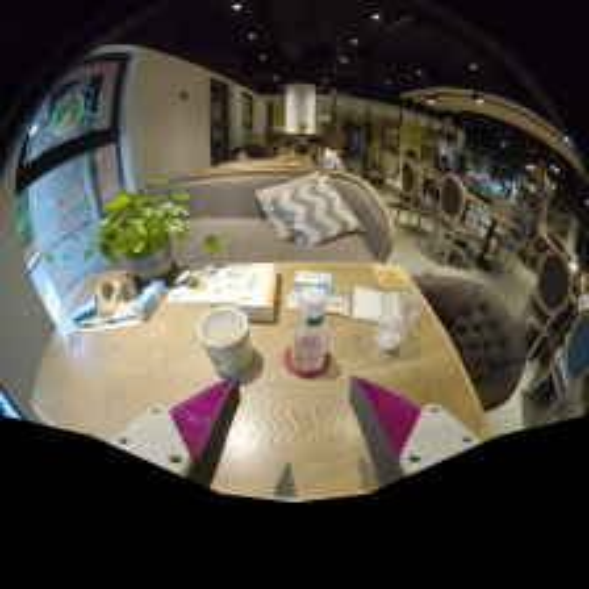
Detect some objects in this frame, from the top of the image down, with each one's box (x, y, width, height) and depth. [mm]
wooden dining chair: [394, 158, 45, 73], 2638 mm
gray sofa: [147, 168, 247, 98], 1398 mm
wooden dining chair: [429, 174, 55, 94], 1747 mm
gray chevron pillow: [273, 176, 90, 71], 1204 mm
green potted plant: [92, 187, 129, 97], 447 mm
white box: [237, 263, 42, 60], 473 mm
yellow card: [373, 266, 32, 21], 661 mm
white box: [294, 271, 40, 23], 583 mm
clear plastic bottle: [292, 287, 37, 86], 339 mm
white napkin: [352, 287, 32, 34], 551 mm
clear glass cup: [373, 292, 50, 60], 376 mm
white ceramic mug: [197, 308, 55, 68], 410 mm

